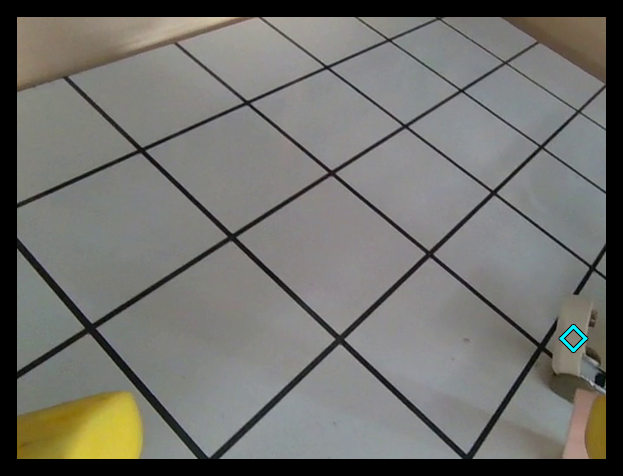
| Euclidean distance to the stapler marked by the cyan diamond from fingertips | 21.4 cm |
